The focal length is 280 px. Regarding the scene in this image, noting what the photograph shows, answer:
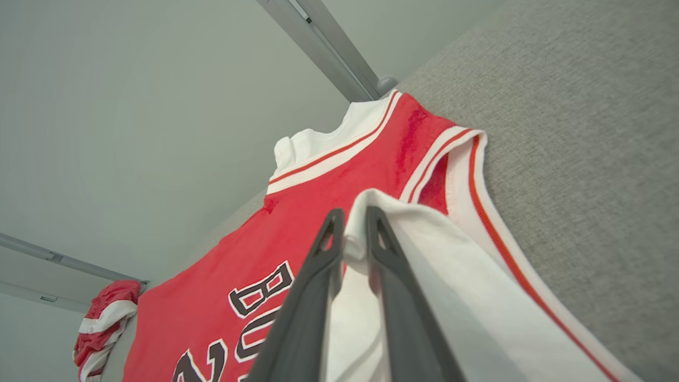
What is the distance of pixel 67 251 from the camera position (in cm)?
82.0

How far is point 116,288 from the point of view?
1.519ft

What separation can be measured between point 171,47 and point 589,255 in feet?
1.947

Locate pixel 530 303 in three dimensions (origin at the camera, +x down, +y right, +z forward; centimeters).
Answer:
(4.0, 6.8, 9.4)

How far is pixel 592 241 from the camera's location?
9.7cm

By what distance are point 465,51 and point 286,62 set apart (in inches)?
14.23

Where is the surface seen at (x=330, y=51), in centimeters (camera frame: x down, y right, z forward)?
(-25.2, -1.7, 49.7)

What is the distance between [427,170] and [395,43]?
43.5 cm

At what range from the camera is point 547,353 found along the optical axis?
0.273ft

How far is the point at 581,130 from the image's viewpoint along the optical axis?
0.120 metres

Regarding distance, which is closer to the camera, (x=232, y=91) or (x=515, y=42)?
(x=515, y=42)

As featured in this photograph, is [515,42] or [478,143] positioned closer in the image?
[478,143]

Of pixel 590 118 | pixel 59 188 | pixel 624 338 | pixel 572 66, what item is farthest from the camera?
pixel 59 188

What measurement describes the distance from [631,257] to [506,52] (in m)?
0.152

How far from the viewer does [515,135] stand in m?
0.142

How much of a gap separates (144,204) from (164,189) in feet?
0.284

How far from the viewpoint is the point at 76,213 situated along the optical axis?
2.346 feet

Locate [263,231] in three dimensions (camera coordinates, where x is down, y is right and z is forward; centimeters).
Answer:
(3.7, -6.8, 25.1)

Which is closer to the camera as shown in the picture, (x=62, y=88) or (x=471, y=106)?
(x=471, y=106)

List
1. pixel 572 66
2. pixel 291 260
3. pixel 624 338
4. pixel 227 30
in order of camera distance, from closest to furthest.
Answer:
pixel 624 338 → pixel 572 66 → pixel 291 260 → pixel 227 30

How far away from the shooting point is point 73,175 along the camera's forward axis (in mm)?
630

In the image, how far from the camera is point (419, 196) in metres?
0.150

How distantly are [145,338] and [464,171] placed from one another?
36.6cm
